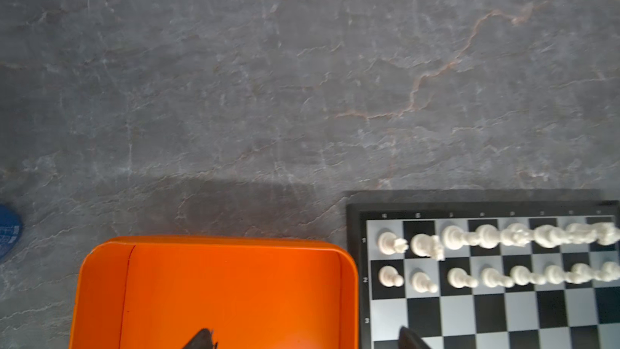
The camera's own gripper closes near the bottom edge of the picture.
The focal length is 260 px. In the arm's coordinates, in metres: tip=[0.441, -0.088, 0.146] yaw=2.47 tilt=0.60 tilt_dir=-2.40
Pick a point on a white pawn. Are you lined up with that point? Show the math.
White pawn: pixel (392, 280)
Spot straight below the gripper: (288, 276)
Error right in the image ~ 0.085 m
Error up in the image ~ 0.000 m
Image right, in the arm's axes = (cos(yaw), sin(yaw)) = (cos(2.47), sin(2.47)) = (-0.783, 0.622)
Image up, in the arm's axes = (-sin(yaw), cos(yaw)) = (-0.622, -0.783)
Move = error right * image right + error up * image up = 0.085 * (-0.783, 0.622) + 0.000 * (-0.622, -0.783) = (-0.067, 0.053) m
Target = tip + move = (0.441, -0.088) + (-0.067, 0.053) = (0.374, -0.035) m
Distance to move = sqrt((-0.067)**2 + 0.053**2) = 0.085 m
Lined up (within 0.02 m)? 0.085 >= 0.02, so no
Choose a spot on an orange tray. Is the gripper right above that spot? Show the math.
Orange tray: pixel (272, 292)
Spot straight below the gripper: (288, 276)
Error right in the image ~ -0.013 m
Error up in the image ~ -0.012 m
Image right, in the arm's axes = (cos(yaw), sin(yaw)) = (cos(2.47), sin(2.47)) = (-0.783, 0.622)
Image up, in the arm's axes = (-sin(yaw), cos(yaw)) = (-0.622, -0.783)
Move = error right * image right + error up * image up = -0.013 * (-0.783, 0.622) + (-0.012) * (-0.622, -0.783) = (0.018, 0.001) m
Target = tip + move = (0.441, -0.088) + (0.018, 0.001) = (0.459, -0.087) m
Distance to move = sqrt(0.018**2 + 0.001**2) = 0.018 m
Lined up (within 0.02 m)? 0.018 < 0.02, so yes
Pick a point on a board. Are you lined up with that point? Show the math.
Board: pixel (539, 346)
Spot straight below the gripper: (288, 276)
Error right in the image ~ 0.227 m
Error up in the image ~ -0.061 m
Image right, in the arm's axes = (cos(yaw), sin(yaw)) = (cos(2.47), sin(2.47)) = (-0.783, 0.622)
Image up, in the arm's axes = (-sin(yaw), cos(yaw)) = (-0.622, -0.783)
Move = error right * image right + error up * image up = 0.227 * (-0.783, 0.622) + (-0.061) * (-0.622, -0.783) = (-0.140, 0.189) m
Target = tip + move = (0.441, -0.088) + (-0.140, 0.189) = (0.301, 0.101) m
Distance to move = sqrt((-0.140)**2 + 0.189**2) = 0.235 m
Lined up (within 0.02 m)? 0.235 >= 0.02, so no
